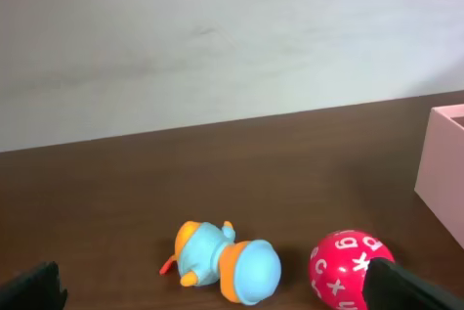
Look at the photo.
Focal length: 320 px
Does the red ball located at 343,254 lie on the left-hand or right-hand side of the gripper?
Right.

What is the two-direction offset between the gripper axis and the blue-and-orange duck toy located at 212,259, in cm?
Left by 0.4 centimeters, then down by 12.7 centimeters.

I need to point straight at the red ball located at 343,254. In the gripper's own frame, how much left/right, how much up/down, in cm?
Right by 9.5 centimeters, then down by 9.3 centimeters.

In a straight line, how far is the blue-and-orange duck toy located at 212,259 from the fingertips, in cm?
About 19.2 centimeters.

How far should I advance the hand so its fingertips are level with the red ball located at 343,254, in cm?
About 11.3 centimeters.

